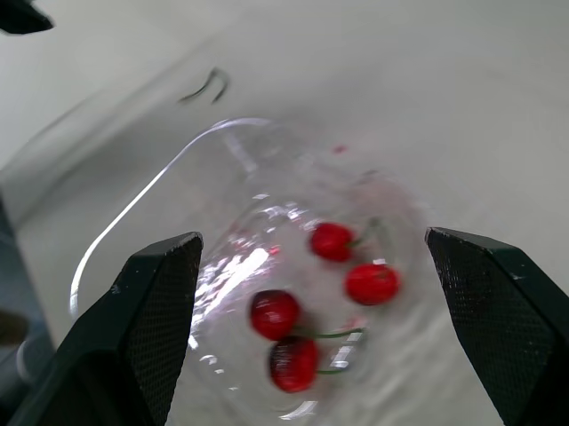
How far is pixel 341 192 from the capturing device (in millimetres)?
252

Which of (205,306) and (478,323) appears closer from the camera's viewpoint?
(478,323)

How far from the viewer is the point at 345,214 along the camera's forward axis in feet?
0.80

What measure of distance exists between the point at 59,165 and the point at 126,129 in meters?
0.08

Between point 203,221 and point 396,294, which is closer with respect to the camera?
point 396,294

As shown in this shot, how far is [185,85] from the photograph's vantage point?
36.3 cm

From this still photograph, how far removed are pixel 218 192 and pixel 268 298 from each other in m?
0.11

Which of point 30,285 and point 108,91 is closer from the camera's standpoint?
point 30,285

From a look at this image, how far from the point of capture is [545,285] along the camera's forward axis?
6.4 centimetres

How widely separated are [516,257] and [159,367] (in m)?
0.08

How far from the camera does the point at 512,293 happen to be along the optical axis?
0.07 m

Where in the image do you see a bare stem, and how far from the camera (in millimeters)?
(206, 86), 352 millimeters

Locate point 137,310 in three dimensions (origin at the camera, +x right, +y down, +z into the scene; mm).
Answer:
(-26, 17, 60)

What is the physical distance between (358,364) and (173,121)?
0.27 meters

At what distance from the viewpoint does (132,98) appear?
0.38m

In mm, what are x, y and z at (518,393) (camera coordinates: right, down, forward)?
(44, 34, 64)

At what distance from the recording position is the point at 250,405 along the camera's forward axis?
20.2 centimetres

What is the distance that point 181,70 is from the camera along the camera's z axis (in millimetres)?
377
